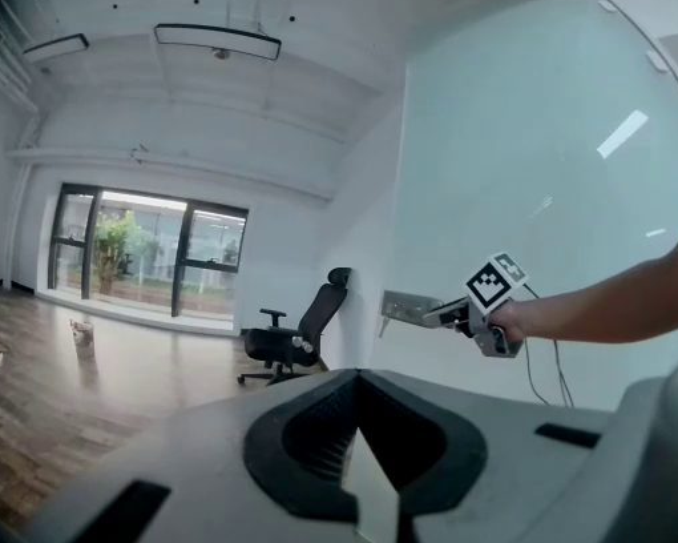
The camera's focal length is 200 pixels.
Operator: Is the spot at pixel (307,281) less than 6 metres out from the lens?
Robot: Yes.
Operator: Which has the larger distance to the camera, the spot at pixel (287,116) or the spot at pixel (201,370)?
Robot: The spot at pixel (287,116).
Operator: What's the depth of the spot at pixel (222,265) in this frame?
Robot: 2.74 metres.
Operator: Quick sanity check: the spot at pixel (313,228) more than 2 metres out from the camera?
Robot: Yes.
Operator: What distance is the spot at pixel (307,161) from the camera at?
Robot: 2.71 metres.
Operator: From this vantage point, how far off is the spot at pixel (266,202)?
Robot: 2.67 metres.
